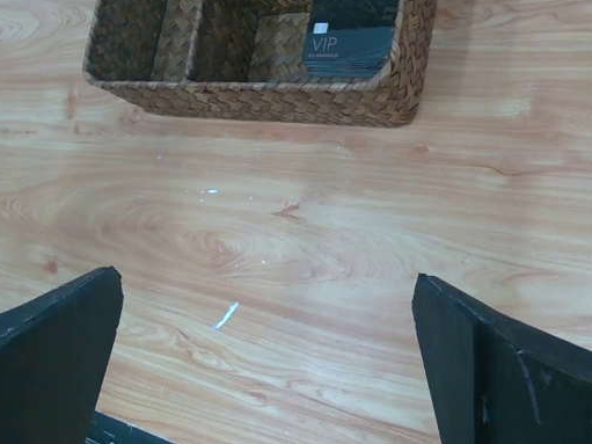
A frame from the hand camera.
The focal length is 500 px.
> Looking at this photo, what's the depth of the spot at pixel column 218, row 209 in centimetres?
42.0
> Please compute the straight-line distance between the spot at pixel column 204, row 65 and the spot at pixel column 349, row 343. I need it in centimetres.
23.1
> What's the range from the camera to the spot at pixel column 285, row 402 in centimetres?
37.2
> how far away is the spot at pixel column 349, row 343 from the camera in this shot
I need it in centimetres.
35.9
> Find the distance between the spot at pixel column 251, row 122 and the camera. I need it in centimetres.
41.9
